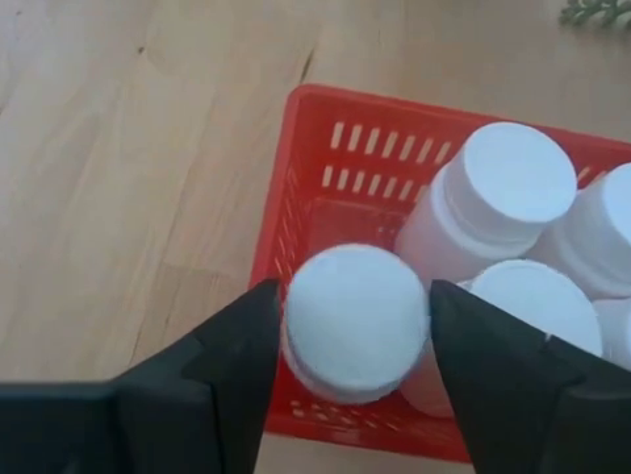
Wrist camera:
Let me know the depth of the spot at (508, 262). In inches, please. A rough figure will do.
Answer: around 5 inches
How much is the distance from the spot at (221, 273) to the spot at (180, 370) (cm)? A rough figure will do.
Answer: around 12 centimetres
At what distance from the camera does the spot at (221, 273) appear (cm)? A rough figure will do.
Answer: around 18 centimetres
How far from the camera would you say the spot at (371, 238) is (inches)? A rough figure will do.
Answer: around 8 inches
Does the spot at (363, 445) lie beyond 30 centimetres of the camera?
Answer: nope
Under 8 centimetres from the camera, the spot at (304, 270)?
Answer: nope
